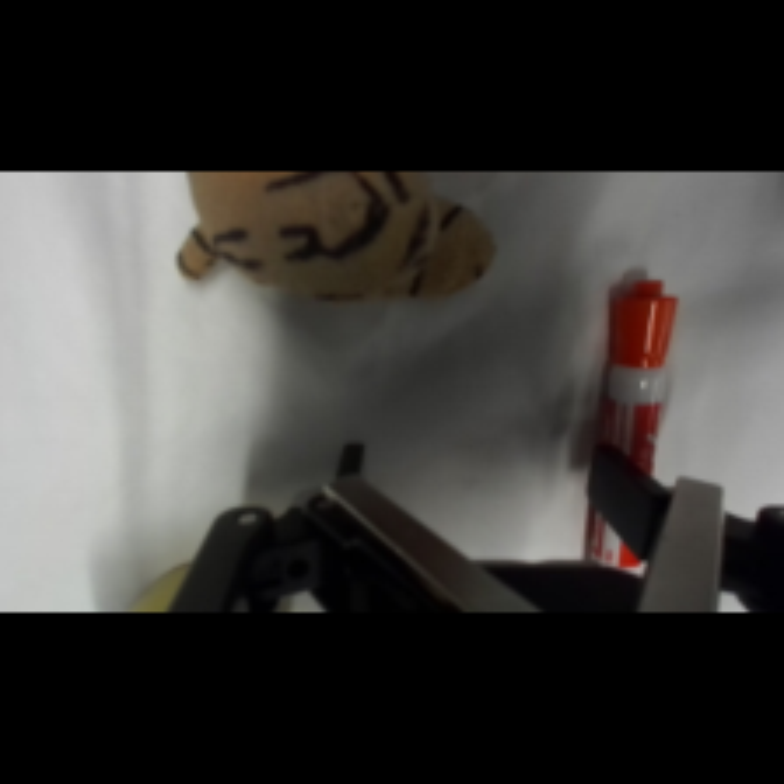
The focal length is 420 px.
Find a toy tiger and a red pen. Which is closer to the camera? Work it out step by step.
Toy tiger: at (320, 236), depth: about 7.8 cm
Red pen: at (642, 320), depth: about 14.6 cm
Comparison: 7.8 < 14.6
Answer: toy tiger
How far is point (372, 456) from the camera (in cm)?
16.3
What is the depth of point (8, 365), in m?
0.148
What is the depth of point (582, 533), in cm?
17.5
